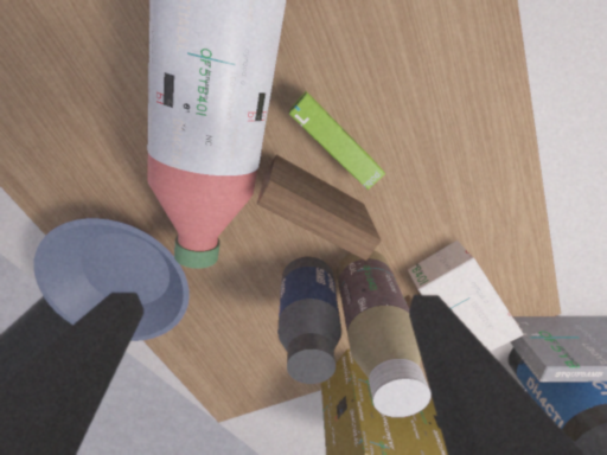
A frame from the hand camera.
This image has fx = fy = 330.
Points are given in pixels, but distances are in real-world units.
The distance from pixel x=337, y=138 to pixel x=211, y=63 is 8.5 cm.
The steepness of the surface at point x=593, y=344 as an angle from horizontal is 90°.
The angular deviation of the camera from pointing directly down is 26°.
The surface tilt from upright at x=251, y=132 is 31°.
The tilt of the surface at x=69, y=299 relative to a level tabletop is 49°.
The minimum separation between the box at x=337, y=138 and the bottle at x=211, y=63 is 1.3 cm.
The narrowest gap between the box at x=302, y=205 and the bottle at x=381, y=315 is 2.8 cm.
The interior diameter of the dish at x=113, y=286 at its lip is 10.6 cm.
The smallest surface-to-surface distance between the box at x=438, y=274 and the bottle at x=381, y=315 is 1.6 cm.
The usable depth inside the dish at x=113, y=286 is 2.1 cm.
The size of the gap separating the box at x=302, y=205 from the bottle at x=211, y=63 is 0.4 cm.
